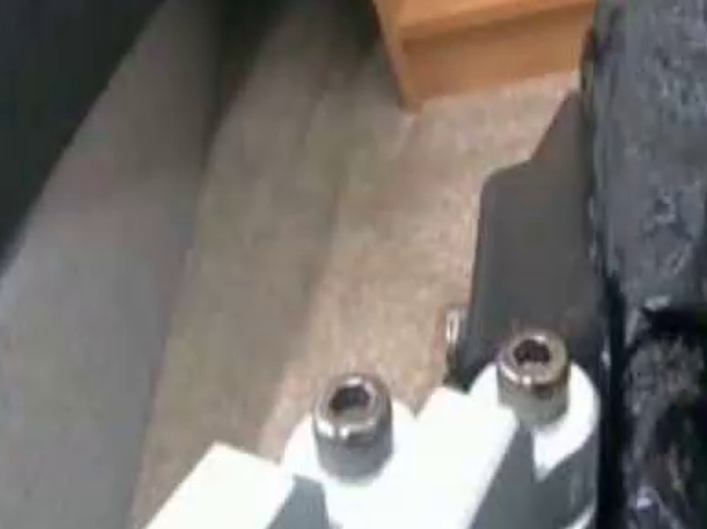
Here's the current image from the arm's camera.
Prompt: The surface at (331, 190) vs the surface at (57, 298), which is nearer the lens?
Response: The surface at (57, 298)

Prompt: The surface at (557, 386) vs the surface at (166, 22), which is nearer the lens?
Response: The surface at (557, 386)

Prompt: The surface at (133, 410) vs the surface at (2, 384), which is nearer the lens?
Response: The surface at (2, 384)

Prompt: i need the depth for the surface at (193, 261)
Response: 0.804 m

